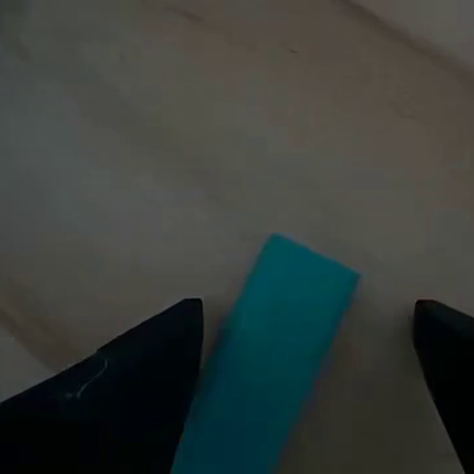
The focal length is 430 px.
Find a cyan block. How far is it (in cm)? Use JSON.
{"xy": [267, 349], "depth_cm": 10.0}
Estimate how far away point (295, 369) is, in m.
0.099
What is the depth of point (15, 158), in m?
0.129
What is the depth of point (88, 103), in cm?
13.0
